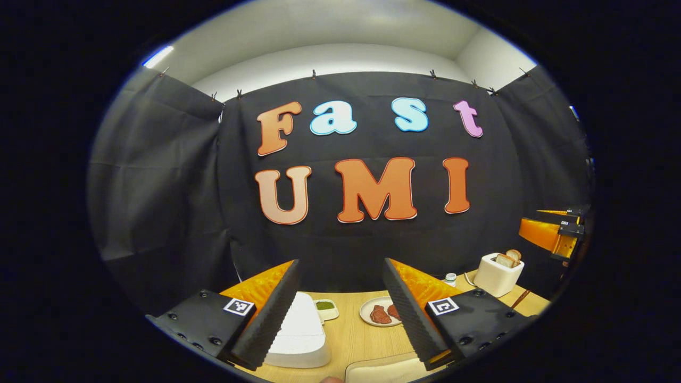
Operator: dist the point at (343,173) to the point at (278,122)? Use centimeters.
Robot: 51.0 cm.
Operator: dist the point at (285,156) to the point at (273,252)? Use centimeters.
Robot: 58.3 cm.
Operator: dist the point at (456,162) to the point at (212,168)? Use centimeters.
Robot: 130.4 cm.
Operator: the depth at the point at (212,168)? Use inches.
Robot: 31.5 in.
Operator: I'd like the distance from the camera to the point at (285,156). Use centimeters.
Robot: 80.8 cm.
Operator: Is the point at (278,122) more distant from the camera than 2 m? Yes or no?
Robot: No.
